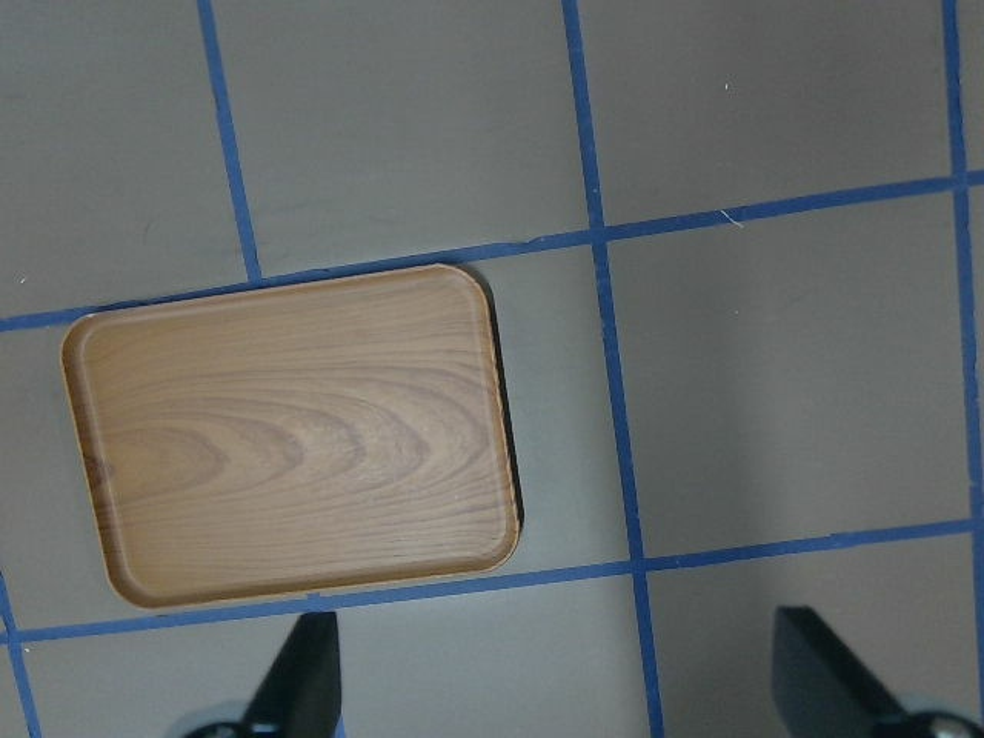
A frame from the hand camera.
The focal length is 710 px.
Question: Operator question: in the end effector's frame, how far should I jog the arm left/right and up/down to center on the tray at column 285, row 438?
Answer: 169 millimetres left, then 32 millimetres down

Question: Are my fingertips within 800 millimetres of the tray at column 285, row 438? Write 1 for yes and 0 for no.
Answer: 1

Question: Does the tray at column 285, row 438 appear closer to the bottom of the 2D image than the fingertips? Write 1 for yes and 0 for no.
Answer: 0

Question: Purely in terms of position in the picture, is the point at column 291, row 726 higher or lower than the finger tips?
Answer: lower

